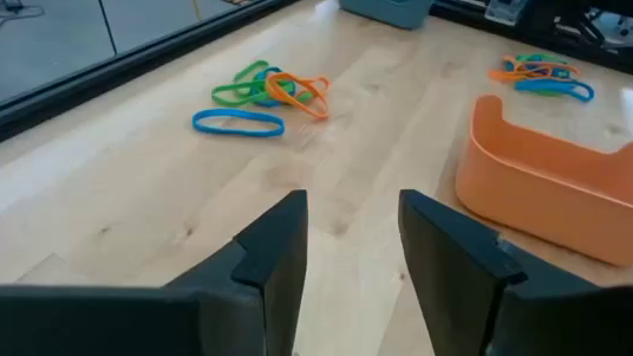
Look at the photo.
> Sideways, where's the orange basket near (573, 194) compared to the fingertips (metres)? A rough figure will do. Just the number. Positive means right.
0.15
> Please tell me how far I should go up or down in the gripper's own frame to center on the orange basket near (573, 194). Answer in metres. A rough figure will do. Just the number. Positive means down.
0.06
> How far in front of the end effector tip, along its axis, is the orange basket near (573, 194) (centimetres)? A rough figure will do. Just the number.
12
